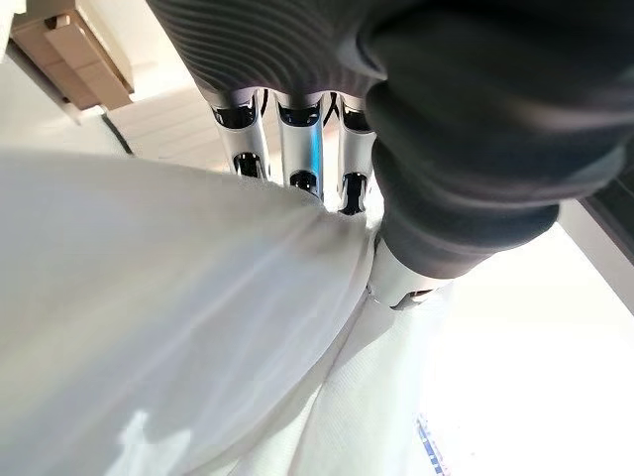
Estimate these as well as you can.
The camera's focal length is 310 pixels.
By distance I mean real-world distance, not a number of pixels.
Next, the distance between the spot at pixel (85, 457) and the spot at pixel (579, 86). 123 millimeters
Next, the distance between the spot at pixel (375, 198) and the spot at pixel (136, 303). 82 millimeters
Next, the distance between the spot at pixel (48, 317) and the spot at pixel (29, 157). 49 millimeters
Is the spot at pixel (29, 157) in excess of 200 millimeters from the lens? no
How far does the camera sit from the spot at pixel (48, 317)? 86 millimeters
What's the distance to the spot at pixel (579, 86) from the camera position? 36 millimeters
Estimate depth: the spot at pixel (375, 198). 110 millimeters
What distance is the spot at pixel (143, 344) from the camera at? 86 millimeters
